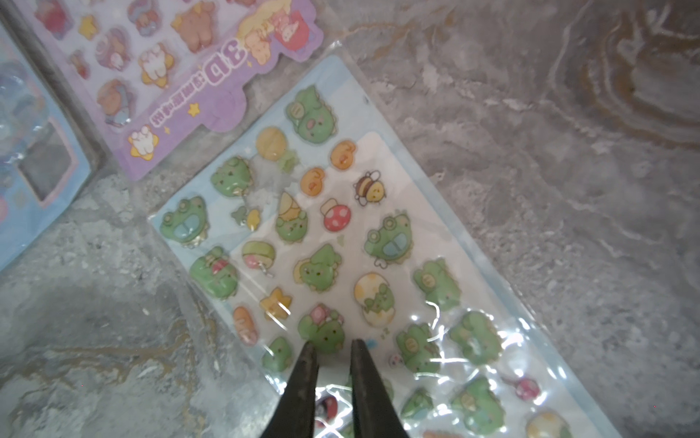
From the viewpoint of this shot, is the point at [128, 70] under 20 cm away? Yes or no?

Yes

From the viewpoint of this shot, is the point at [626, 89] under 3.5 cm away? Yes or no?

No

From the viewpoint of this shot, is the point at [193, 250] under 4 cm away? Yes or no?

No

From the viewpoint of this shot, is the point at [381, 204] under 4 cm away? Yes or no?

No

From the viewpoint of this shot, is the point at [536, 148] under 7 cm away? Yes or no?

No

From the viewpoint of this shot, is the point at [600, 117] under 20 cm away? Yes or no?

Yes

